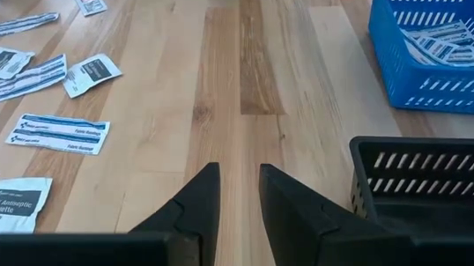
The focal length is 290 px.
**Question:** Estimate the vertical offset, in the gripper's frame, from the end-effector axis to the black basket at (422, 187).
**Answer:** down by 0.049 m

**Question:** Which lies nearer to the arm's fingertips, the blue basket at (422, 0) or the small packet at (95, 70)?
**Answer:** the small packet

**Question:** how far do the fingers have to go forward to get to the black basket at (422, 187)
**Answer:** approximately 0.066 m

